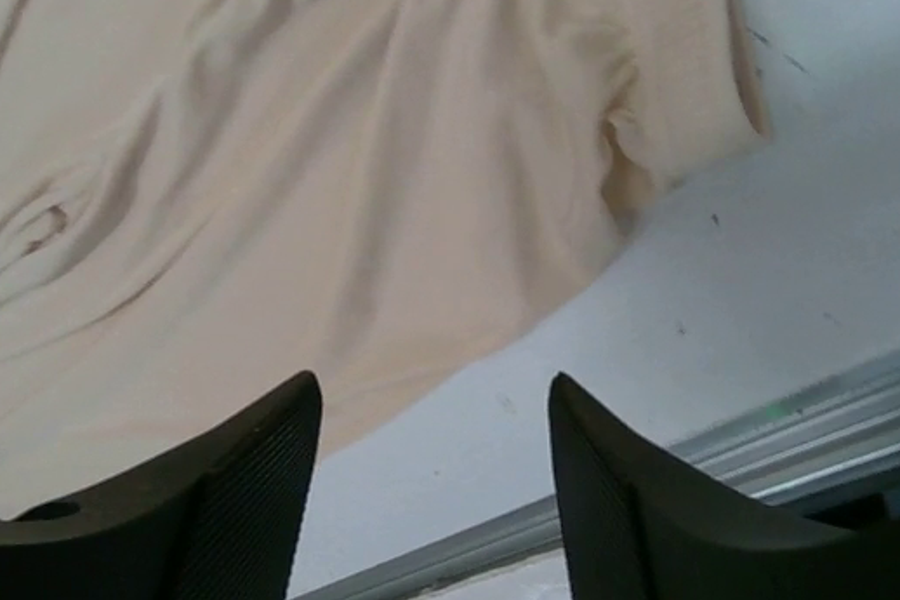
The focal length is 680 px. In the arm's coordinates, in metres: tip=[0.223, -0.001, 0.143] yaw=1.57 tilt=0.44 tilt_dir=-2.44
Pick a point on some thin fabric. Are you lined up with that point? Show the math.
Thin fabric: pixel (245, 133)
Going straight down, the gripper lands at: (552, 168)
Gap right in the image ~ -0.134 m
Gap up in the image ~ 0.002 m
Image right, in the arm's axes = (cos(yaw), sin(yaw)) = (cos(1.57), sin(1.57)) = (0.001, 1.000)
Image up, in the arm's axes = (-sin(yaw), cos(yaw)) = (-1.000, 0.001)
Move = gap right * image right + gap up * image up = -0.134 * (0.001, 1.000) + 0.002 * (-1.000, 0.001) = (-0.002, -0.134) m
New position = tip + move = (0.223, -0.001) + (-0.002, -0.134) = (0.221, -0.135) m
Length of the move = sqrt((-0.002)**2 + (-0.134)**2) = 0.134 m
Lined up (within 0.02 m)? 0.134 >= 0.02, so no
